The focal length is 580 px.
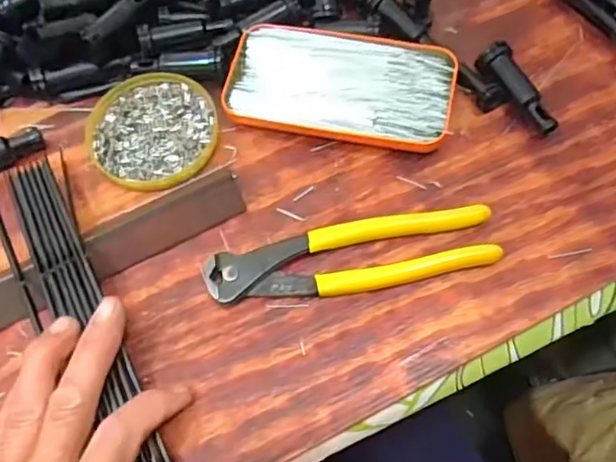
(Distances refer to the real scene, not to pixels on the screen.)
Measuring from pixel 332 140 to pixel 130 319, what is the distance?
6.58 inches

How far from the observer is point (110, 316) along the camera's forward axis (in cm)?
29.8

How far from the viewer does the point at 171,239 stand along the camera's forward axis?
351mm

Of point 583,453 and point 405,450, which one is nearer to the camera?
point 405,450

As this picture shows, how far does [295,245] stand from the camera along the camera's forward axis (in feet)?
1.096

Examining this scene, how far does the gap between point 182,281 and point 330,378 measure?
0.104 meters

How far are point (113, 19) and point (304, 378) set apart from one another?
0.263 m

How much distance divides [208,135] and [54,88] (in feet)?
0.369

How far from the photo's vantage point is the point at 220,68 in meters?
0.383

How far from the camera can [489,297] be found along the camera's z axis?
32.7 centimetres

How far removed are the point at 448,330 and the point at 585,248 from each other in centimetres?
9.7

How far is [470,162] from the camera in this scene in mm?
363

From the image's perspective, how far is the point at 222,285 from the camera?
324 millimetres

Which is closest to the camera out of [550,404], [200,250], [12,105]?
[200,250]

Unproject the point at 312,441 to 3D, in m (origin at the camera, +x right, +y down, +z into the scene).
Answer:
(0.002, 0.110, 0.301)

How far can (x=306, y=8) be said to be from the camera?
40.0 cm

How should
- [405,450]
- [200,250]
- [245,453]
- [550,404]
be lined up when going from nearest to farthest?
1. [245,453]
2. [200,250]
3. [405,450]
4. [550,404]

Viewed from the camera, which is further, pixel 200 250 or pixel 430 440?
pixel 430 440

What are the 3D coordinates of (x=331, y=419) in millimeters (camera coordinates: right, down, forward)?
(12, 100, 305)

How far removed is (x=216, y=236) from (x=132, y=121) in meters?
0.104

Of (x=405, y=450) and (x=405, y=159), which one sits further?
(x=405, y=450)

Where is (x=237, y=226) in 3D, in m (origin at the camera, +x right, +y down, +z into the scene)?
(-0.043, -0.003, 0.353)

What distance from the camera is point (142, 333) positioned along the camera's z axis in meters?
0.327
